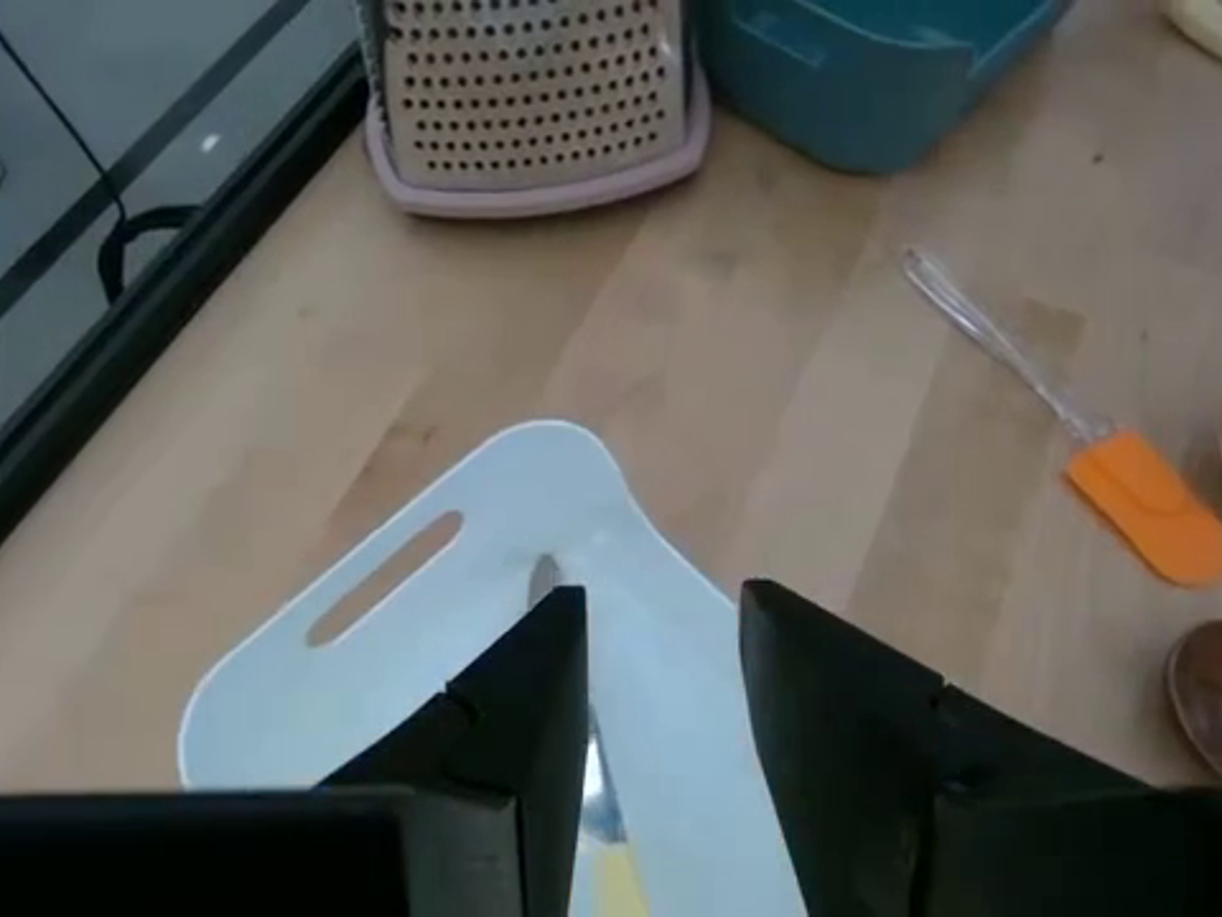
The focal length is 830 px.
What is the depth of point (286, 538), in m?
0.315
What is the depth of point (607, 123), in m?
0.337
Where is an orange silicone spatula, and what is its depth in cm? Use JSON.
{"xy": [1118, 469], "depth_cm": 30.6}
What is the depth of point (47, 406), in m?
0.329
